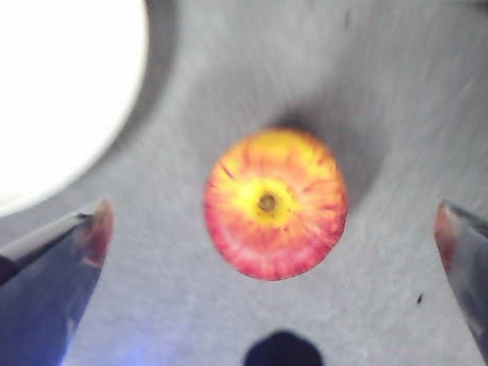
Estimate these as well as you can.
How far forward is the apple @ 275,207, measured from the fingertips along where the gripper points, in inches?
3 in
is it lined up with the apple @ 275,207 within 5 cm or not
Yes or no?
yes
